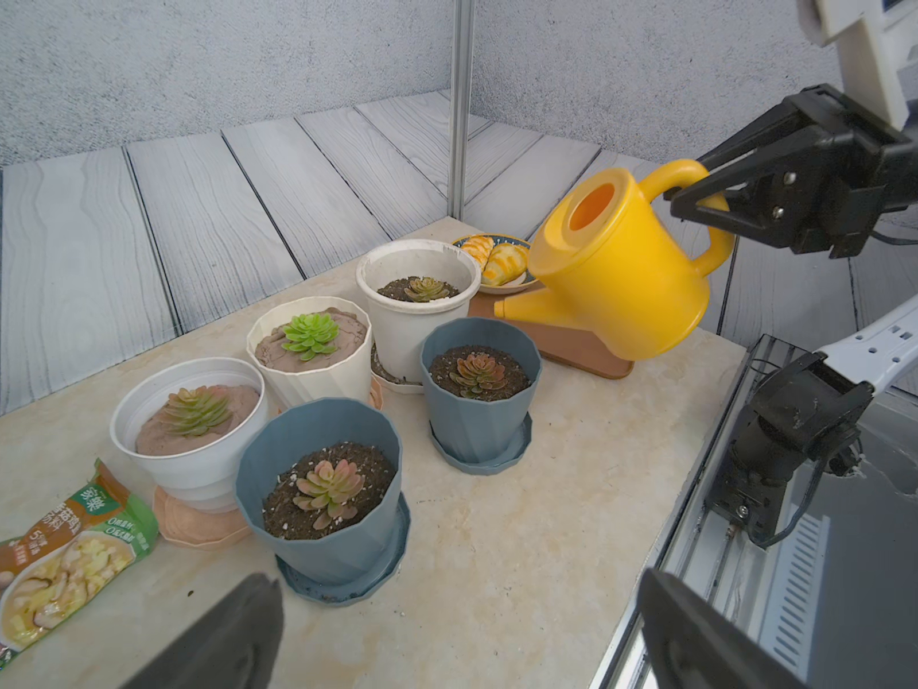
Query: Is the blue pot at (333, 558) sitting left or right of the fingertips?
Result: Left.
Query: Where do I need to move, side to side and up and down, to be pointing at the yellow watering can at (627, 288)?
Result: Right: 13 cm and up: 1 cm.
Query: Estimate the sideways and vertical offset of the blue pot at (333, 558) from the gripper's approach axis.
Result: Left: 9 cm and down: 18 cm.
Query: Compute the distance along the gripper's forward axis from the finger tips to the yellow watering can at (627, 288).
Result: Roughly 21 cm.
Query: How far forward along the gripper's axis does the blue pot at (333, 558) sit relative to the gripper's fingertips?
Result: Roughly 15 cm.
